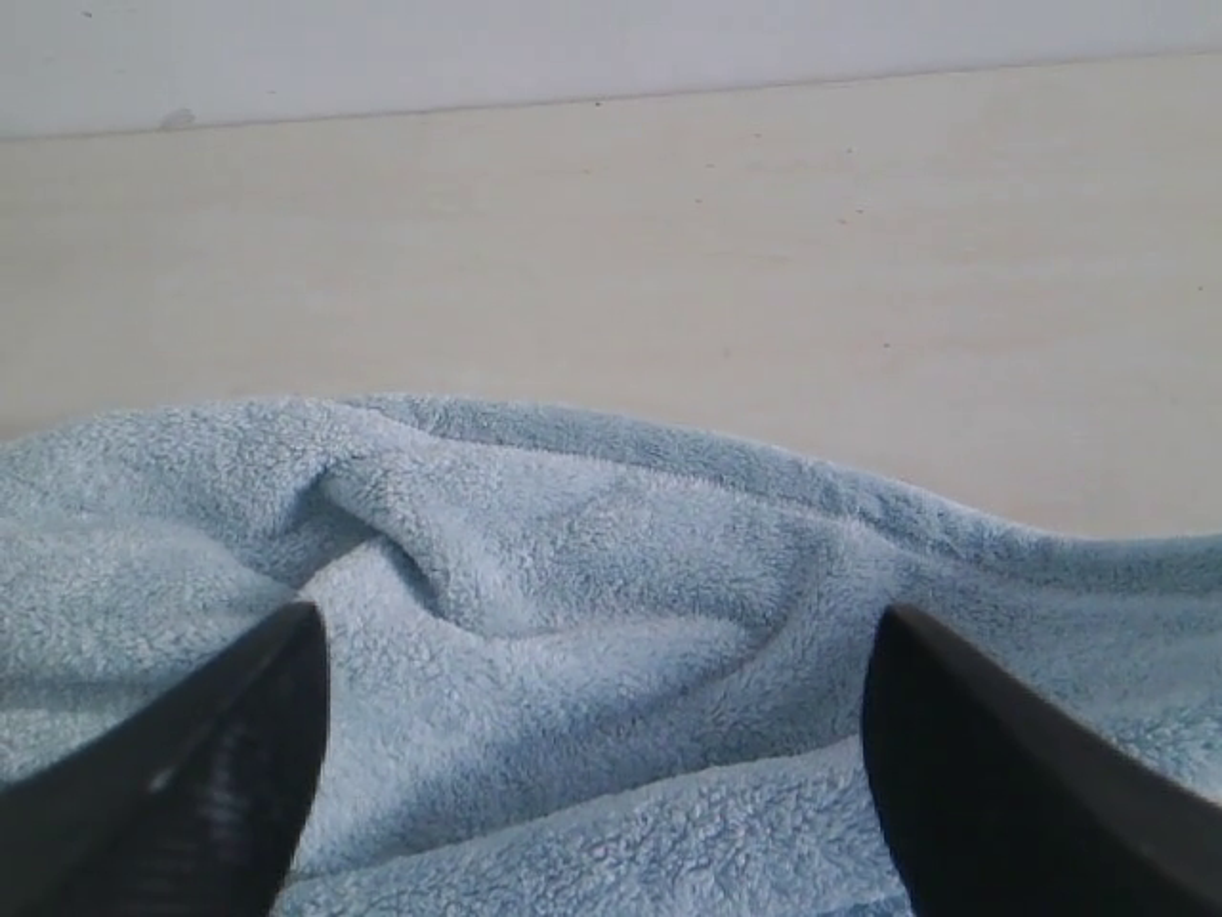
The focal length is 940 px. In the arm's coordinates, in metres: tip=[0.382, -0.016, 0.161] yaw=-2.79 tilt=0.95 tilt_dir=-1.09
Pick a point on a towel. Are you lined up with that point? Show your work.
Towel: at (600, 621)
Where the gripper would land, going straight down: (700, 873)
Gap right in the image ≈ -0.030 m
Gap up in the image ≈ 0.075 m
Image right, in the arm's axes = (cos(yaw), sin(yaw)) = (cos(-2.79), sin(-2.79)) = (-0.939, -0.344)
Image up, in the arm's axes = (-sin(yaw), cos(yaw)) = (0.344, -0.939)
Move = gap right * image right + gap up * image up = -0.030 * (-0.939, -0.344) + 0.075 * (0.344, -0.939) = (0.054, -0.060) m
Goal = tip + move = (0.382, -0.016) + (0.054, -0.060) = (0.436, -0.076) m
Distance to move = sqrt(0.054^2 + (-0.060)^2) = 0.081 m
Lined up (within 0.02 m)? 0.081 >= 0.02, so no
